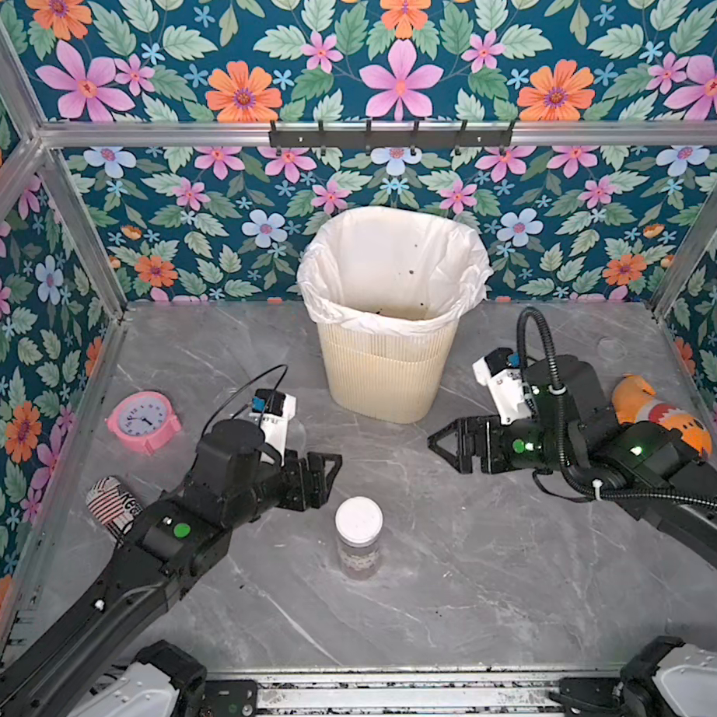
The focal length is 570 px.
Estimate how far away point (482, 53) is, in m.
0.860
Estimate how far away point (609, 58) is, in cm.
86.4
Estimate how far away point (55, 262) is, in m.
1.047
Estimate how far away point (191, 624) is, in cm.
82.6
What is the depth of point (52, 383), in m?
1.038
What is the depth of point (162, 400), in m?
1.022
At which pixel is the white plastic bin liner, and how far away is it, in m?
(390, 271), 0.993 m
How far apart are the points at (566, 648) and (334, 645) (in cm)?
32.8
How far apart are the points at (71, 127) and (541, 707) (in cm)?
113.2
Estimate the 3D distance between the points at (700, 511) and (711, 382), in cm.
73.6
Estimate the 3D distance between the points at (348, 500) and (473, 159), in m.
0.630
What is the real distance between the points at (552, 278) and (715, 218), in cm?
31.0
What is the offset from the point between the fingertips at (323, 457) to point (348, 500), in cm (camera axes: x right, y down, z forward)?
3.4, 5.7, -0.7
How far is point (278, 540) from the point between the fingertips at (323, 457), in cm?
21.4
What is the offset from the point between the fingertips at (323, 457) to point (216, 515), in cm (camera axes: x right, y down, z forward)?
-9.6, 2.4, -19.8
